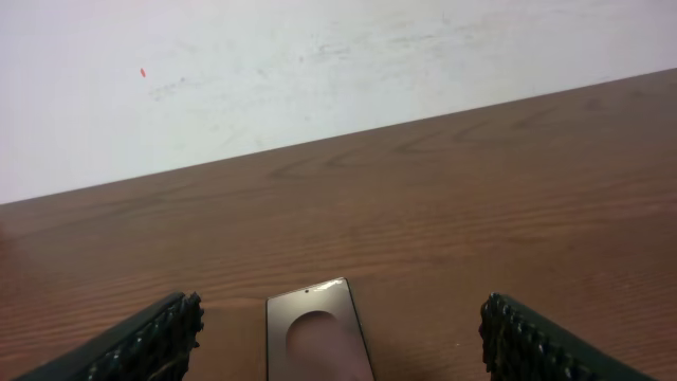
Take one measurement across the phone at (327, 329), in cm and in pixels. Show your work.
Actual size ≈ 7.9 cm
Edges: (267, 331), (361, 329)
Apparent size = √((361 - 267)² + (331 - 329)²) = 94 px
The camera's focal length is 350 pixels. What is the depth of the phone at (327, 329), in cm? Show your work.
Distance from the camera = focal length · actual size / apparent size = 350 · 7.9 / 94 = 29.4 cm
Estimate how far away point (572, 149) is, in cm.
46.0
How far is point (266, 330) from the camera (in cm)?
29.0
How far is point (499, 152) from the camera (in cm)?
48.4
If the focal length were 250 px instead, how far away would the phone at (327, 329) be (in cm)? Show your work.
Distance from the camera = focal length · actual size / apparent size = 250 · 7.9 / 94 = 21.0 cm
